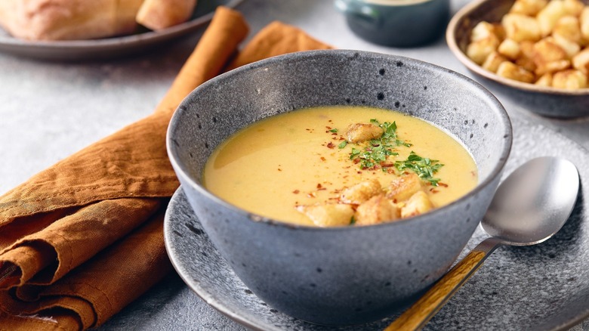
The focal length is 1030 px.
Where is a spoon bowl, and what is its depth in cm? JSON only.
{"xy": [532, 202], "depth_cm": 52.3}
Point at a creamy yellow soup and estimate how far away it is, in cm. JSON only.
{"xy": [327, 160], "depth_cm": 49.1}
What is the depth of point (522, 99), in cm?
62.3
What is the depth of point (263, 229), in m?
0.400
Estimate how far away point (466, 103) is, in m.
0.491
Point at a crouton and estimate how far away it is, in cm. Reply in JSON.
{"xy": [328, 214], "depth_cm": 43.1}
